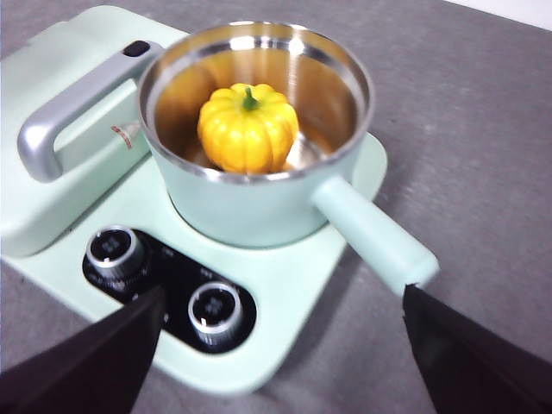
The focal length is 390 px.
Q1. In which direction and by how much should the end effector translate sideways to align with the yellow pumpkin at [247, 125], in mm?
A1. 27 left

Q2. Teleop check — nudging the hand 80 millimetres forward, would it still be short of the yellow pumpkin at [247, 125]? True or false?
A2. true

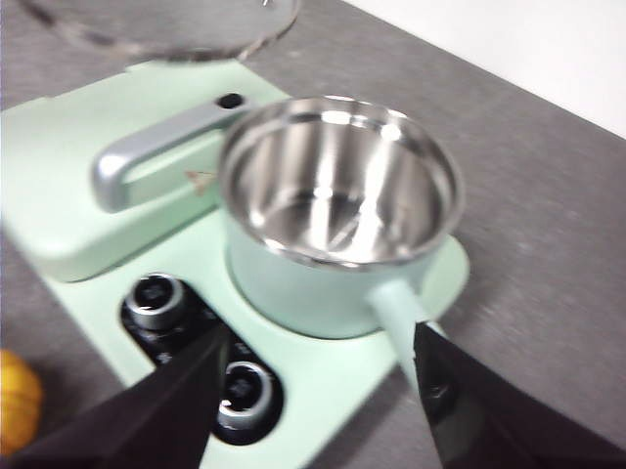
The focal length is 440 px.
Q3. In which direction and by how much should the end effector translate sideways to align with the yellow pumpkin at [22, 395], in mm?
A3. 185 left

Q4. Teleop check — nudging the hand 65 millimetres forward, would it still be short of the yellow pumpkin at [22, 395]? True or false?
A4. true

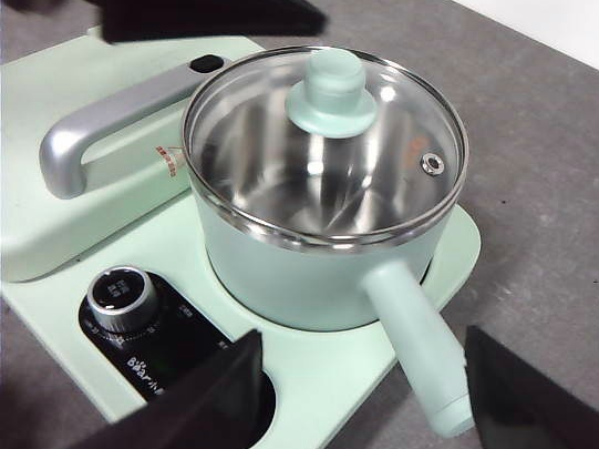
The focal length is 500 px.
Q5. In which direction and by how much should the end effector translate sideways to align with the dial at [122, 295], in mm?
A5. 133 left

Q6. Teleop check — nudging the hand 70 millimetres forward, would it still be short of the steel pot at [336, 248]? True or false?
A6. true

